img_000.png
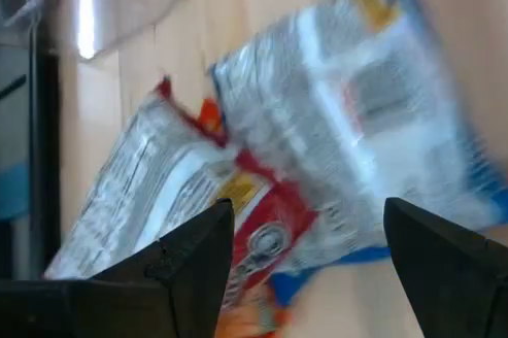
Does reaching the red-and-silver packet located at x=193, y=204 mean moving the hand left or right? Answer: left
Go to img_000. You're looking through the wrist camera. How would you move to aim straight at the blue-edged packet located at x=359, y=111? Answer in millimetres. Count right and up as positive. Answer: 23, 26
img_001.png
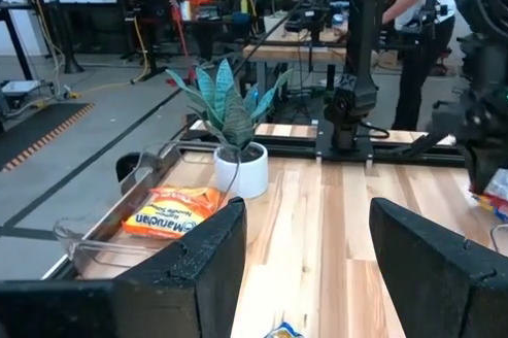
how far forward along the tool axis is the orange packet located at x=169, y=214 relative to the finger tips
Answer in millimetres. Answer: 345
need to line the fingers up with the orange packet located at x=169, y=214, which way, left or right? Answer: left
